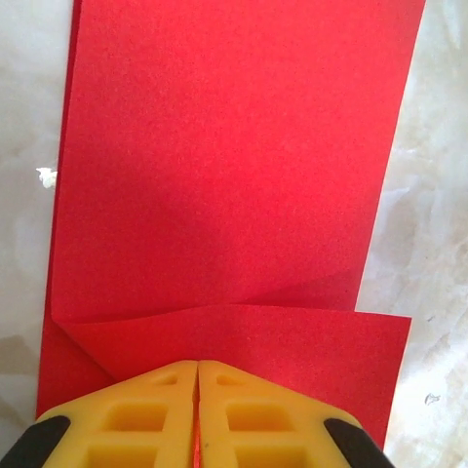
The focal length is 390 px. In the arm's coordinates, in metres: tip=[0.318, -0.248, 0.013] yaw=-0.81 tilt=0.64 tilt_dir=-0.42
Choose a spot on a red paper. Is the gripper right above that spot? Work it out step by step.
Red paper: pixel (230, 175)
Spot straight below the gripper: (194, 374)
Gap right in the image ≈ 0.009 m
Gap up in the image ≈ 0.048 m
Image right, in the arm's axes = (cos(yaw), sin(yaw)) = (cos(-0.81), sin(-0.81)) = (0.689, -0.724)
Image up, in the arm's axes = (-sin(yaw), cos(yaw)) = (0.724, 0.689)
Move = gap right × image right + gap up × image up = 0.009 × (0.689, -0.724) + 0.048 × (0.724, 0.689) = (0.041, 0.027) m
Goal = tip + move = (0.318, -0.248) + (0.041, 0.027) = (0.359, -0.221) m
Distance to move = √(0.041² + 0.027²) = 0.049 m
Lined up (within 0.02 m)? 0.049 ≥ 0.02, so no
